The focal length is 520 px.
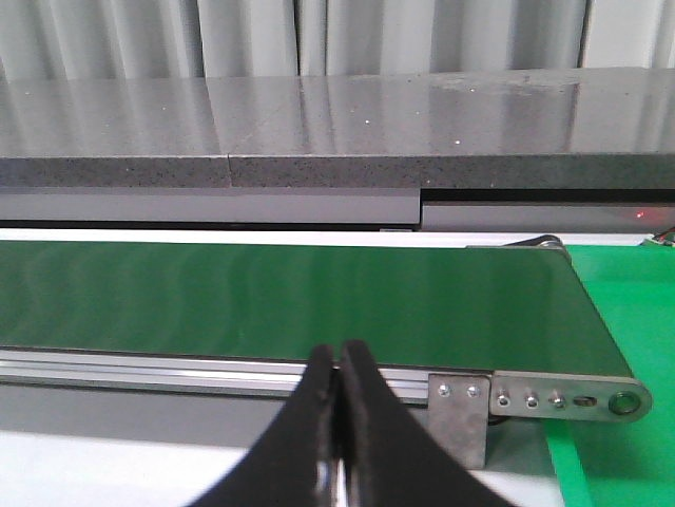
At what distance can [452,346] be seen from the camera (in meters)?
0.31

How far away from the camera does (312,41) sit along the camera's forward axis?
1.09 metres

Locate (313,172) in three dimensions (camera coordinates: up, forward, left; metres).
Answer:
(0.078, 0.593, 0.023)

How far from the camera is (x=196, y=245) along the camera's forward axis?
443 millimetres

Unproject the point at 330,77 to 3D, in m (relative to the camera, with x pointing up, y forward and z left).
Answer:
(0.341, 1.087, 0.008)

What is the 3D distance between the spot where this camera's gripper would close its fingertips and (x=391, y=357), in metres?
0.19

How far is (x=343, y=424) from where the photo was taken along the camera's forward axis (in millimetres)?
92

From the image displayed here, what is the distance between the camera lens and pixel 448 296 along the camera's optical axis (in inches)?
14.06

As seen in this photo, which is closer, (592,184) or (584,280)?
(584,280)

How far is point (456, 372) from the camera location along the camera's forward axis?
0.953ft

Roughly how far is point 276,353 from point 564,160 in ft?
1.31

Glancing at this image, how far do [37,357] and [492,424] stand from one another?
0.28m

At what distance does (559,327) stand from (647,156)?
0.32 meters

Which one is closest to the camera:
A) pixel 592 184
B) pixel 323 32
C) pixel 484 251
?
pixel 484 251

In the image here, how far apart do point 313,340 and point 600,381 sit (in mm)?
159

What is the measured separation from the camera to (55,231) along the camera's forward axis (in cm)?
65.0

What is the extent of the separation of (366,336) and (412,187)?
30.0 cm

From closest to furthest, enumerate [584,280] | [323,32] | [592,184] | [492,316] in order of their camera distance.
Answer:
[492,316] → [584,280] → [592,184] → [323,32]

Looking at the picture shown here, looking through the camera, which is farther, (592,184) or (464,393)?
(592,184)

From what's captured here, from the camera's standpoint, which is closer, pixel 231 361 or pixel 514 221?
pixel 231 361

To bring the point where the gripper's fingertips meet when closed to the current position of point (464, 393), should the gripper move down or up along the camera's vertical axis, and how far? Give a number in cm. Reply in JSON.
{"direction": "down", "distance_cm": 5.3}

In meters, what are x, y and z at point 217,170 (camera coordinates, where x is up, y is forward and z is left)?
(0.082, 0.604, 0.135)

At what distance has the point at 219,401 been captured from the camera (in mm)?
375

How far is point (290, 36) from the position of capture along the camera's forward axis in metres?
1.08

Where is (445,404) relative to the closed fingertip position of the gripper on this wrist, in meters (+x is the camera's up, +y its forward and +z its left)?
(-0.060, 0.179, -0.060)

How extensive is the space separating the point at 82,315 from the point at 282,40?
2.833ft

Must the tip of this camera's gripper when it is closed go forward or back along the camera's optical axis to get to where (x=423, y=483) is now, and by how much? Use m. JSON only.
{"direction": "back", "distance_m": 0.052}
